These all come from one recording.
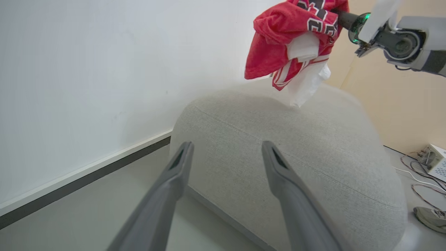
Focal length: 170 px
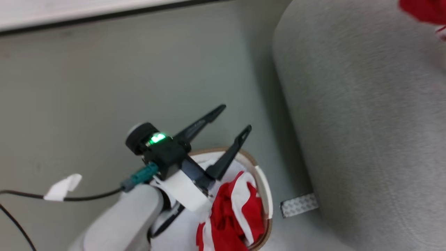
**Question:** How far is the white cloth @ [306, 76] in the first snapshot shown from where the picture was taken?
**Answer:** 15.7 in

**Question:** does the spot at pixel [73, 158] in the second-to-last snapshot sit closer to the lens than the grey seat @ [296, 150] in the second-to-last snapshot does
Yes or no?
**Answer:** no

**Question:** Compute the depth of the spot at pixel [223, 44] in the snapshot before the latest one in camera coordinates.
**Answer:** 31.4 in

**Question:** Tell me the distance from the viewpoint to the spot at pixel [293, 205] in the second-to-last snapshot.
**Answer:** 2.6 in

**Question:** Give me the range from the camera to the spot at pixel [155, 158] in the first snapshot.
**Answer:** 27.2 in

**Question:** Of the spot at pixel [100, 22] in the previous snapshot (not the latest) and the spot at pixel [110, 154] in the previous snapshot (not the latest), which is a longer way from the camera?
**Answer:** the spot at pixel [110, 154] in the previous snapshot (not the latest)

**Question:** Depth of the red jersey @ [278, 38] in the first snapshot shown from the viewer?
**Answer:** 12.9 in

